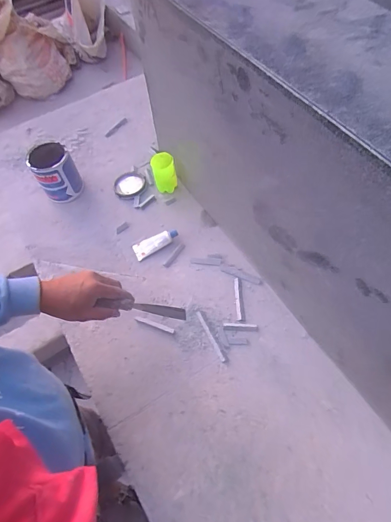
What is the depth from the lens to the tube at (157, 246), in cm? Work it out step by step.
Edge pixels: (134, 254), (177, 232)
True size across the line of sight ≈ 11.4 cm
Apparent size = sqrt((177 - 134)^2 + (254 - 232)^2) = 48 px
Focal length ≈ 350 px
Depth = focal length * true size / apparent size = 350 * 11.4 / 48 = 83.1 cm
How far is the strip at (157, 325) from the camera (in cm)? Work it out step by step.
Edge pixels: (134, 317), (174, 332)
True size across the line of sight ≈ 9.0 cm
Apparent size = sqrt((174 - 134)^2 + (332 - 317)^2) = 43 px
Depth = focal length * true size / apparent size = 350 * 9.0 / 43 = 73.3 cm
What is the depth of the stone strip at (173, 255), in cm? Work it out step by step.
Edge pixels: (183, 244), (164, 267)
True size across the line of sight ≈ 6.9 cm
Apparent size = sqrt((183 - 164)^2 + (267 - 244)^2) = 30 px
Depth = focal length * true size / apparent size = 350 * 6.9 / 30 = 80.5 cm
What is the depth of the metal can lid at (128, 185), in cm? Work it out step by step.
Edge pixels: (113, 184), (146, 184)
True size across the line of sight ≈ 8.6 cm
Apparent size = 146 - 113 = 33 px
Depth = focal length * true size / apparent size = 350 * 8.6 / 33 = 91.2 cm
